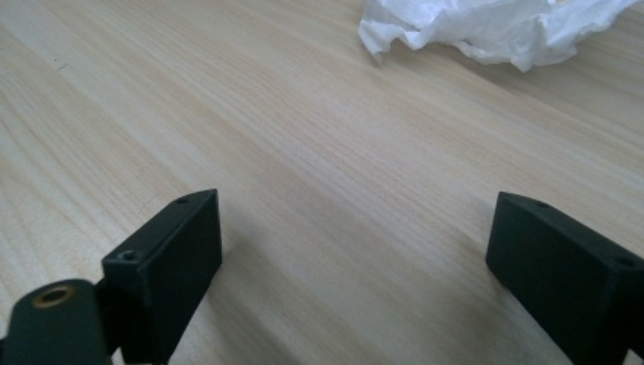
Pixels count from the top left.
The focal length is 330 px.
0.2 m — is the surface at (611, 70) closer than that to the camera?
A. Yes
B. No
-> A
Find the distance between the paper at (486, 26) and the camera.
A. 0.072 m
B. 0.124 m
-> B
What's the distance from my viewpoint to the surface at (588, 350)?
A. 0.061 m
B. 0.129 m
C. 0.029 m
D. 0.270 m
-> A
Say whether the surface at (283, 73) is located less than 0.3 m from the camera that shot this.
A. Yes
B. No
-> A
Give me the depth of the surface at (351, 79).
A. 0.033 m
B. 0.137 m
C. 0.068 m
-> B
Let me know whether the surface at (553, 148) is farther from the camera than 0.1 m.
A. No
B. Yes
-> B
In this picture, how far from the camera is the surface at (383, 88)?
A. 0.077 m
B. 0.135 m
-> B
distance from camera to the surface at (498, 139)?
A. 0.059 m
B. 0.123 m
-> B
